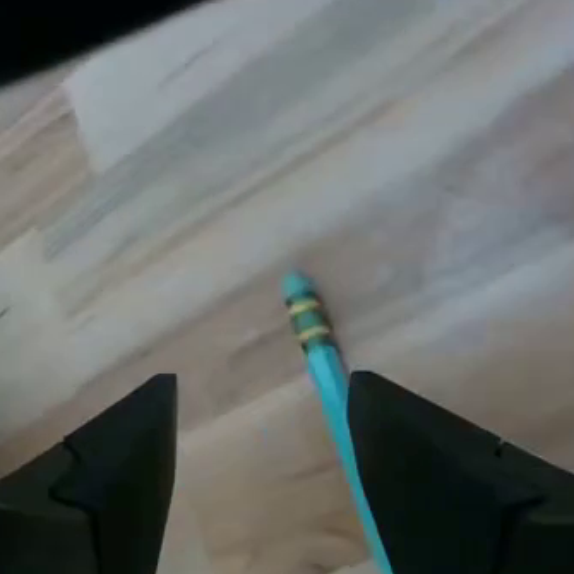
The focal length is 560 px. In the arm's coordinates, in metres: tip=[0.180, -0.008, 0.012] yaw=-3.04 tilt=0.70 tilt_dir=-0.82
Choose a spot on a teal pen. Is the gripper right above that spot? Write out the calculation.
Teal pen: pixel (324, 360)
Going straight down, the gripper lands at: (315, 401)
Offset right in the image ≈ 0.003 m
Offset up in the image ≈ 0.010 m
Image right, in the arm's axes = (cos(yaw), sin(yaw)) = (cos(-3.04), sin(-3.04)) = (-0.995, -0.101)
Image up, in the arm's axes = (-sin(yaw), cos(yaw)) = (0.101, -0.995)
Move = offset right × image right + offset up × image up = 0.003 × (-0.995, -0.101) + 0.010 × (0.101, -0.995) = (-0.002, -0.010) m
Target = tip + move = (0.180, -0.008) + (-0.002, -0.010) = (0.178, -0.018) m
Length of the move = √((-0.002)² + (-0.010)²) = 0.010 m
Lined up (within 0.02 m)? 0.010 < 0.02, so yes
